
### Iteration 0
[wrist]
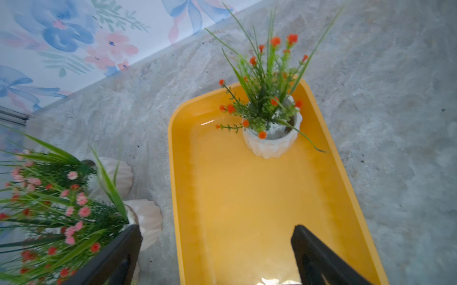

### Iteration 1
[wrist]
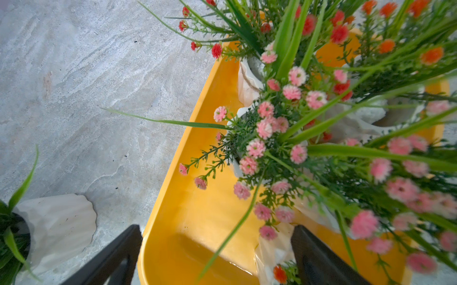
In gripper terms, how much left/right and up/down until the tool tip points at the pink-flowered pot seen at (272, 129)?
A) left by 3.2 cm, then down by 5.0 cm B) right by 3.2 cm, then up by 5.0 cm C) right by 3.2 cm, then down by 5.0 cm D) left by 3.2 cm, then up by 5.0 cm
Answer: B)

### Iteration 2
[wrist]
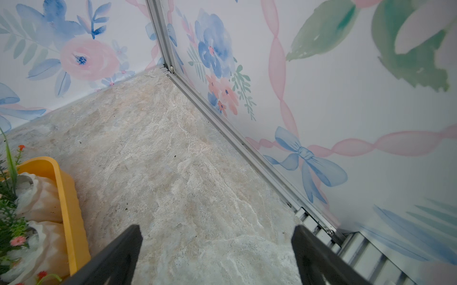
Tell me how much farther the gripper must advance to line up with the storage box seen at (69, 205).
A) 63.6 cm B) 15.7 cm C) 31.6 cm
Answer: B)
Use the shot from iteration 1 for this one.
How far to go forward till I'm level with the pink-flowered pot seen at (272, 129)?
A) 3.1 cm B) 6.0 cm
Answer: A)
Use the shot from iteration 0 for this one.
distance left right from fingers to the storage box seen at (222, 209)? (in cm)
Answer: right by 0.6 cm
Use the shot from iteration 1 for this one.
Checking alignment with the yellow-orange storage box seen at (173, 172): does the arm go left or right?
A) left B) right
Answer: A)
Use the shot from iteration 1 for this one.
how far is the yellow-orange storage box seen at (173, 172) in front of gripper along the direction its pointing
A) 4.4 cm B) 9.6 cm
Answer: B)
